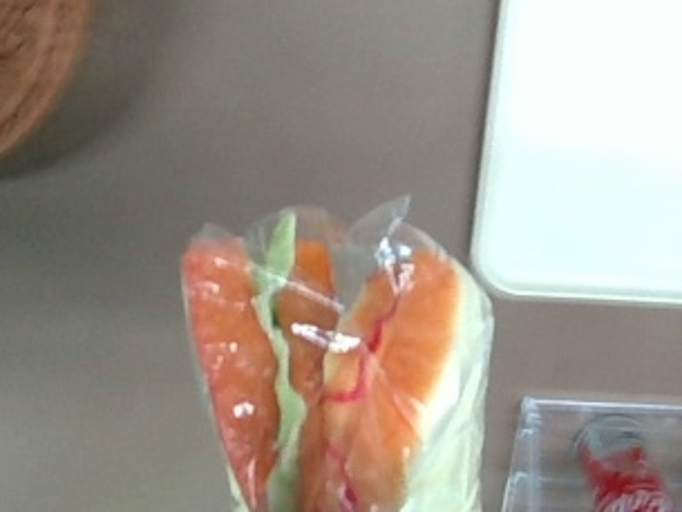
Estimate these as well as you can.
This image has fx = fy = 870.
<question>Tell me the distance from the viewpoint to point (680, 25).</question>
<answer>~49.6 centimeters</answer>
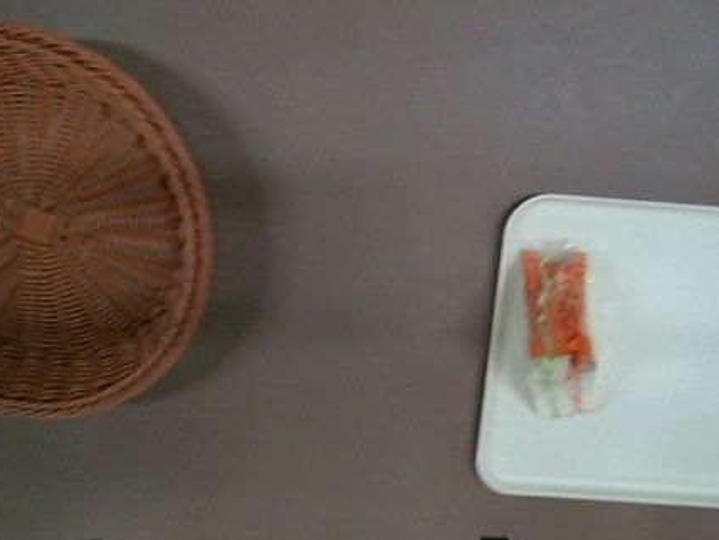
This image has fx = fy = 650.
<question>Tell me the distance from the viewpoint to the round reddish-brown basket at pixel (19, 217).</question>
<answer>~52.1 centimeters</answer>
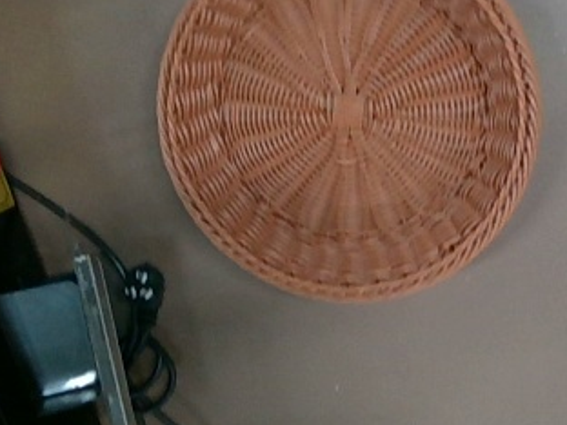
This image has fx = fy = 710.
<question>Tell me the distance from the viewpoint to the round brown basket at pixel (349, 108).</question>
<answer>~56.4 centimeters</answer>
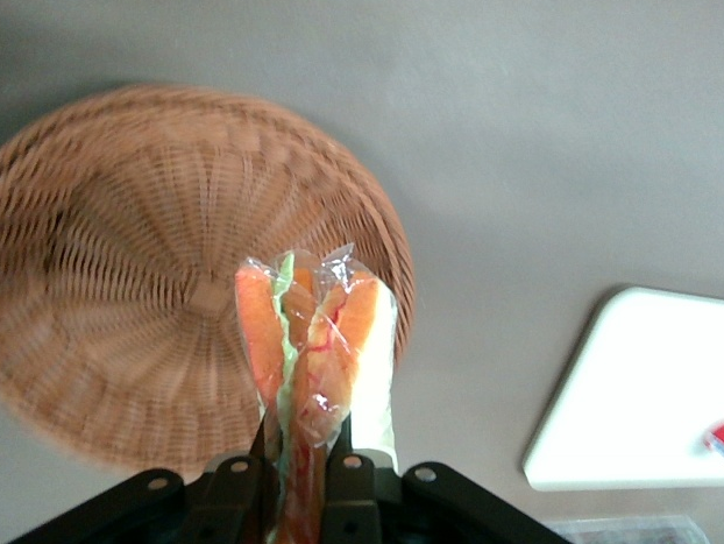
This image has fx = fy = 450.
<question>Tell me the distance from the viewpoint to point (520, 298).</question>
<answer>~41.3 centimeters</answer>
